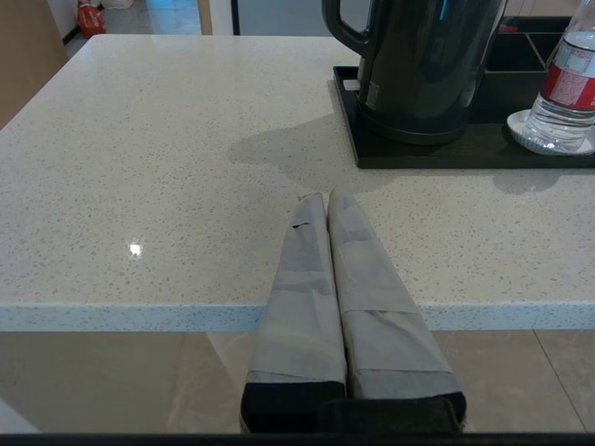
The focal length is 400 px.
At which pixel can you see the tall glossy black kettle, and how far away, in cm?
(424, 61), 42.7 cm

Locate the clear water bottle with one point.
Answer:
[576,77]

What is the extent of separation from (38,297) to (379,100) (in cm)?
40.2

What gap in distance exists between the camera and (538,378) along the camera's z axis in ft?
3.870

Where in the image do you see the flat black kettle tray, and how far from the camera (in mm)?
(424, 159), 449 mm

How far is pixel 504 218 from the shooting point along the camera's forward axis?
402 millimetres

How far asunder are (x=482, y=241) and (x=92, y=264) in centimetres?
35.1

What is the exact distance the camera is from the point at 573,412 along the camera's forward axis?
1.114m

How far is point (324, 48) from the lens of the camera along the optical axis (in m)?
0.717

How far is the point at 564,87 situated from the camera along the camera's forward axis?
42.8cm

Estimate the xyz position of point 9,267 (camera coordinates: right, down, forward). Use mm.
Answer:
(-249, 38, 338)

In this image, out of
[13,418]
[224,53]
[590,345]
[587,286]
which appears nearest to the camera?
[587,286]

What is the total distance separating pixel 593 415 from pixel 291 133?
3.958ft

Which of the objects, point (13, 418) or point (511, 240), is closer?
point (511, 240)

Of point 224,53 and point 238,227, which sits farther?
point 224,53

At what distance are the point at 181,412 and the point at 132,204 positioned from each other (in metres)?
0.904

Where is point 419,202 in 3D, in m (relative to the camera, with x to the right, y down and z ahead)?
(0.125, -0.021, 0.415)

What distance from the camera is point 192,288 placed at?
0.326 metres

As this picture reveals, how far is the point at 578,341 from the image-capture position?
4.157 feet

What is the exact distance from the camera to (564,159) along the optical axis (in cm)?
45.9
